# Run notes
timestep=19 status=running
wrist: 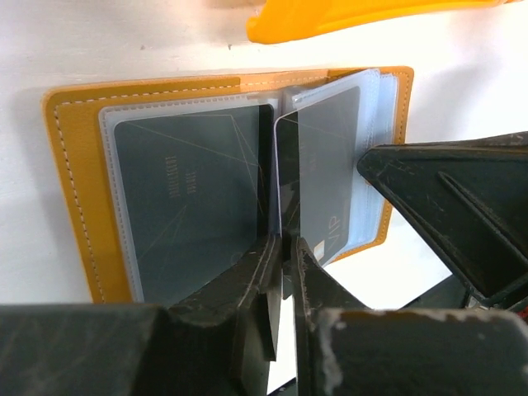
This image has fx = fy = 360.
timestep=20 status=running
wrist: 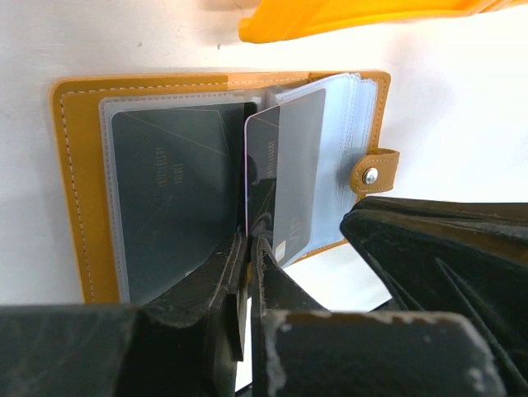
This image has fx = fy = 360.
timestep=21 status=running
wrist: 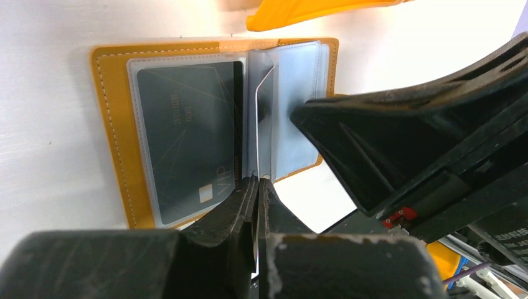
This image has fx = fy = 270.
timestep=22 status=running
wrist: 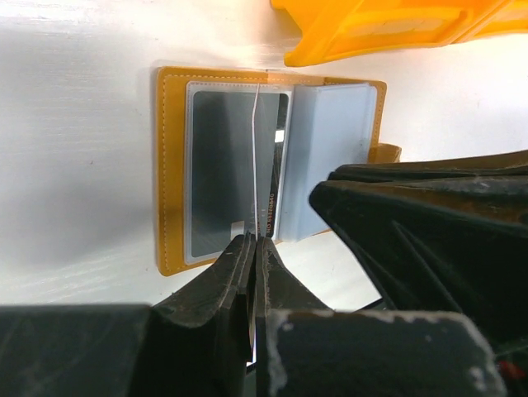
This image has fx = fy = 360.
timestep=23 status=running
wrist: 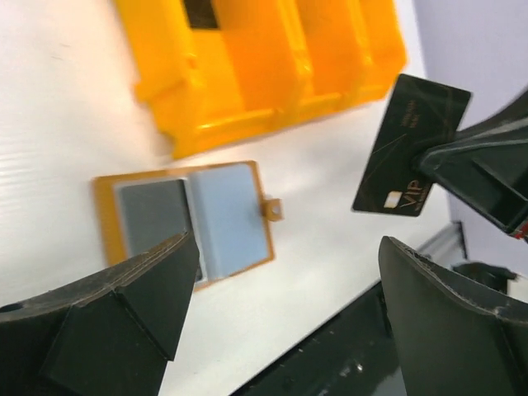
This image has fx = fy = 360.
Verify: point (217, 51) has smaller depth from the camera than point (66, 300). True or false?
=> False.
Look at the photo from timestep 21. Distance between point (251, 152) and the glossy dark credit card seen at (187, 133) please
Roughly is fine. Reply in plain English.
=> Around 4 cm.
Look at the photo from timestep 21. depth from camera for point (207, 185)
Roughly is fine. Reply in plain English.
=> Depth: 16 cm.
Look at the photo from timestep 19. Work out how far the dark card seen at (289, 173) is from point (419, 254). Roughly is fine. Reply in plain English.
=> Around 17 cm, point to point.
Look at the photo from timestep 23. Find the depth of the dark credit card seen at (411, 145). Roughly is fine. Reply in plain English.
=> About 20 cm.
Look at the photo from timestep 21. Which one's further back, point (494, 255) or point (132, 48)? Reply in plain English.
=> Point (494, 255) is farther.
